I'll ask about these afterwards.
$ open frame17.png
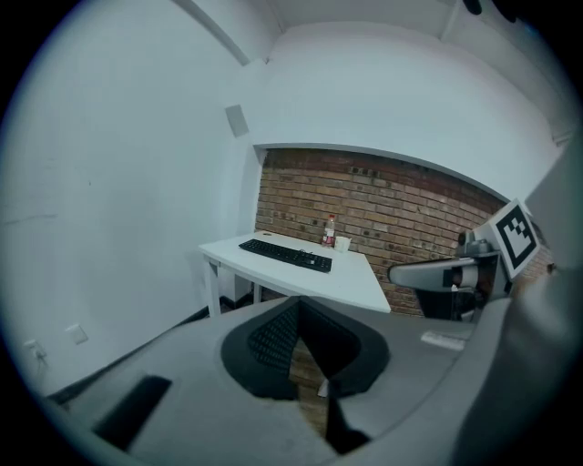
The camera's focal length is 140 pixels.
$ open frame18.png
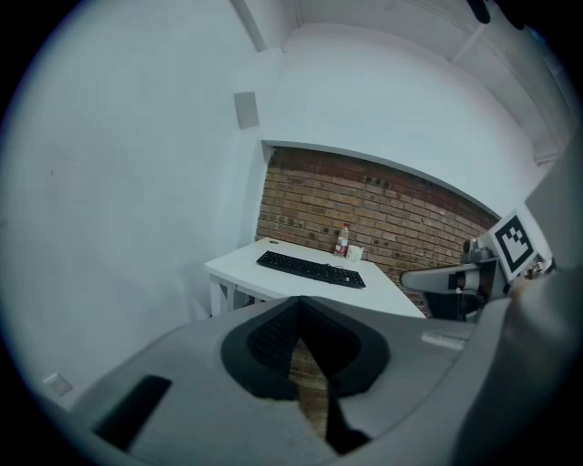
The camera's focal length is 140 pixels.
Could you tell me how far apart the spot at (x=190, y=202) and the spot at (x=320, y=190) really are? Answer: Somewhere around 785 millimeters.
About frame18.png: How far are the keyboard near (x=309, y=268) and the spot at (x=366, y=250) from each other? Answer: My estimate is 563 millimeters.
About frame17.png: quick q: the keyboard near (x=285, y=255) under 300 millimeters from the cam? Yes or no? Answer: no
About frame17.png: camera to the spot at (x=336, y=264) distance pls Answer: It's about 651 millimeters away.
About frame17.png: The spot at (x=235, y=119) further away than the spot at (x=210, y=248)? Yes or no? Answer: yes
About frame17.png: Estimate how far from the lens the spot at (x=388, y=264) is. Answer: I'd say 855 millimeters.
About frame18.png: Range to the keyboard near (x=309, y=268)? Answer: Roughly 547 millimeters from the viewpoint.
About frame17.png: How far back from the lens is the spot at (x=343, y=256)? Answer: Roughly 799 millimeters from the viewpoint.
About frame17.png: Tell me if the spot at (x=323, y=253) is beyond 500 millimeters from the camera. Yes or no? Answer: yes
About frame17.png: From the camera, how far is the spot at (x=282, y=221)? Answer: The spot at (x=282, y=221) sits about 1069 millimeters away.
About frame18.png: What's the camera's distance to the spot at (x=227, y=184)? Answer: The camera is 799 millimeters from the spot at (x=227, y=184).
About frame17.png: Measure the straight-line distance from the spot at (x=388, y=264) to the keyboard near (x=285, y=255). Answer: That's roughly 757 millimeters.
